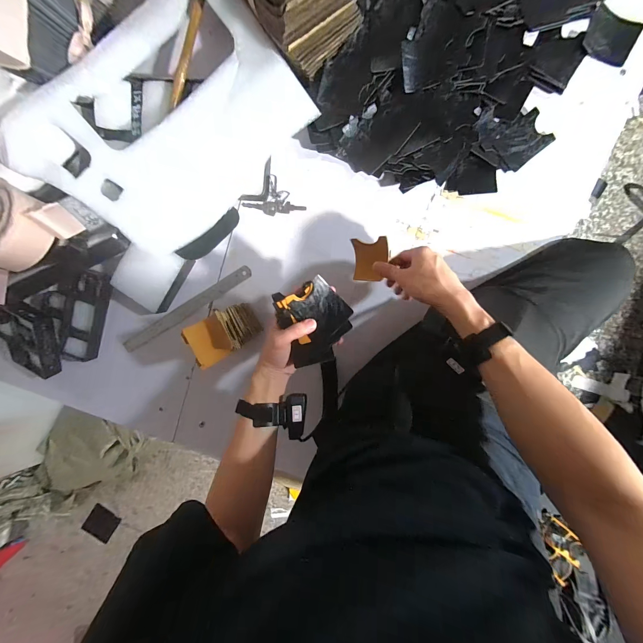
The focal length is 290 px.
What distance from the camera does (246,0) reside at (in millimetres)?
441

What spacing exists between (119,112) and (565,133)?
794mm

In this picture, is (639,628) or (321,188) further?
(321,188)

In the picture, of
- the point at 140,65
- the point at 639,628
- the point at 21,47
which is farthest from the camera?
the point at 140,65

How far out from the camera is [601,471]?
10.47 inches

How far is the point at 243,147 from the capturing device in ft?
1.738

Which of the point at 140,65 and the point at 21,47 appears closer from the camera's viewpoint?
the point at 21,47

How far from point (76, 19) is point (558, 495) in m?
0.952

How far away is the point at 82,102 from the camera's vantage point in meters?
0.497

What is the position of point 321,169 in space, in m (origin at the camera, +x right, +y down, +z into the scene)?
(0.000, -0.289, 0.542)

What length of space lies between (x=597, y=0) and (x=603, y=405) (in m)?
1.638

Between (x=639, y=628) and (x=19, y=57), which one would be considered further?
(x=19, y=57)

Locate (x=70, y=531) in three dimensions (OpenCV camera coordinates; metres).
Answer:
(-1.486, 1.242, 1.691)

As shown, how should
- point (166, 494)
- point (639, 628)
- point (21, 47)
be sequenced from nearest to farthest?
point (639, 628) < point (21, 47) < point (166, 494)

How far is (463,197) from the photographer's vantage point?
0.525 metres

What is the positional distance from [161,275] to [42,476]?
5.038 feet

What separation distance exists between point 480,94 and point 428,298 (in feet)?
1.219

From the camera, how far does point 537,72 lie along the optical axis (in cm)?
47.7

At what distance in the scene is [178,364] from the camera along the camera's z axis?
62.2 centimetres

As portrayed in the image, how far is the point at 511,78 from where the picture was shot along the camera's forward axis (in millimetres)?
476

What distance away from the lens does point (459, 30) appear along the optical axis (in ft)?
1.473

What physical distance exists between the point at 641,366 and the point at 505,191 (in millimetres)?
1535

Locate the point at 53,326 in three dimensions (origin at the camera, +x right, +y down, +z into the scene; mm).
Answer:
(-532, 11, 566)
